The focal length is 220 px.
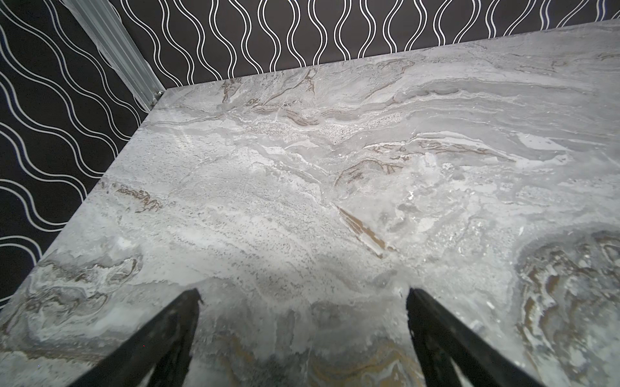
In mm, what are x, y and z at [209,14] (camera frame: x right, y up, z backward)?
(-155, 253, -351)

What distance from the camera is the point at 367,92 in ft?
0.958

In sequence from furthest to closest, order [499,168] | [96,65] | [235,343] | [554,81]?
[96,65] > [554,81] > [499,168] > [235,343]

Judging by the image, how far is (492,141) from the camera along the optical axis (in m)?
0.209

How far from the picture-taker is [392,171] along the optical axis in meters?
0.202

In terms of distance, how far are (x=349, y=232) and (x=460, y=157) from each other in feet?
0.422

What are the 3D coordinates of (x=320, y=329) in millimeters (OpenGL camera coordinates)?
(10, -86, -134)

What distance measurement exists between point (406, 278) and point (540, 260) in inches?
3.37

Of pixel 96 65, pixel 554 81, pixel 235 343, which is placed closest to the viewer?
pixel 235 343

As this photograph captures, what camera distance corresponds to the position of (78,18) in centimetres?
31.8

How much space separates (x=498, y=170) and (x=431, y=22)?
29.9 cm

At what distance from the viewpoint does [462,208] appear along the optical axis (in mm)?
170

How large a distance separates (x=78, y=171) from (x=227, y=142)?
221 millimetres

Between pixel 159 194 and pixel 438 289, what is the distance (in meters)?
0.257

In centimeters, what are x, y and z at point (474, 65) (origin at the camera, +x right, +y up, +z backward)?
(23.2, 14.7, -29.5)

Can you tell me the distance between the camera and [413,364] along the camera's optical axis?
0.389 ft

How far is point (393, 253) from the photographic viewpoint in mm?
156

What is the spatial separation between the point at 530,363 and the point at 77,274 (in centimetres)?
31.5

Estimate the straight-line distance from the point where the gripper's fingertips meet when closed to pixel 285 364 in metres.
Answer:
0.060

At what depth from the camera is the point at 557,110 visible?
22.1cm

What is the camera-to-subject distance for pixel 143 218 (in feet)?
0.687

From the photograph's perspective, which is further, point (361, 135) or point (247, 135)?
point (247, 135)

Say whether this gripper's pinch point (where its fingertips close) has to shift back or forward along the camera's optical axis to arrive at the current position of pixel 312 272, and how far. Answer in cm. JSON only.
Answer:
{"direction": "forward", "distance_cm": 6.2}

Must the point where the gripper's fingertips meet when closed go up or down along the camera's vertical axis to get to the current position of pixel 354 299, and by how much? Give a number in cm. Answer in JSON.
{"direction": "down", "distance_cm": 2.2}

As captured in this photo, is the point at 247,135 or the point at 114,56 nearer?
the point at 247,135

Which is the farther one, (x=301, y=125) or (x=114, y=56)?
(x=114, y=56)

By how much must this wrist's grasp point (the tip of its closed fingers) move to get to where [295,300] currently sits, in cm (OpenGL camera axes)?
(-0.5, -2.5, -5.2)
